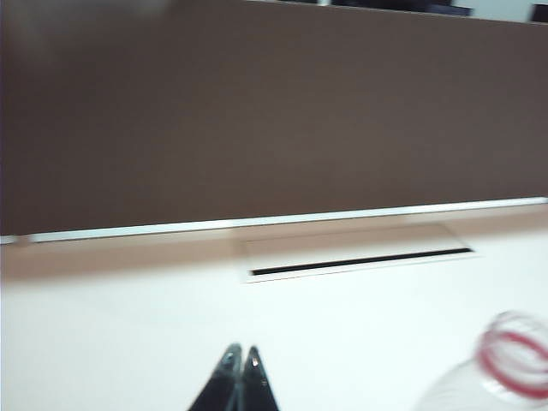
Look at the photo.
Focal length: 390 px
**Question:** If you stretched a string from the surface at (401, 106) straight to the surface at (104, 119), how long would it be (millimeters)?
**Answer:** 427

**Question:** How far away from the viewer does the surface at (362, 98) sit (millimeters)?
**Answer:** 579

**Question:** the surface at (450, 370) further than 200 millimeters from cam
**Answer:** yes

